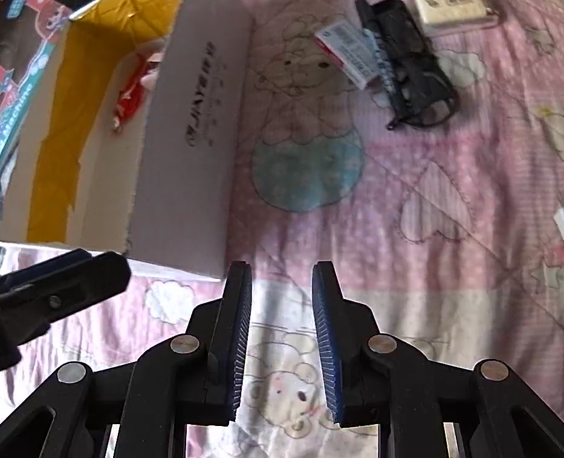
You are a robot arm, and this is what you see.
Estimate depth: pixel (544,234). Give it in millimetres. About 231 mm.
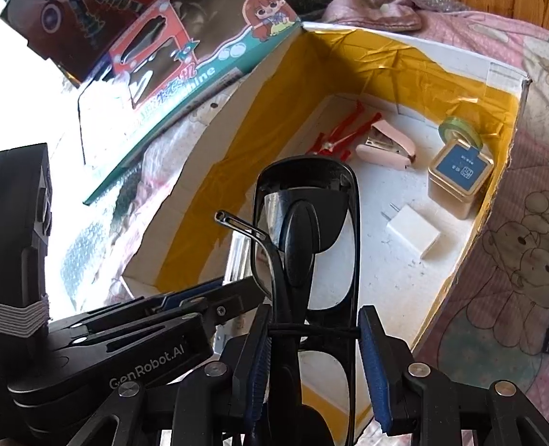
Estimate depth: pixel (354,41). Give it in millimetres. About 238 mm.
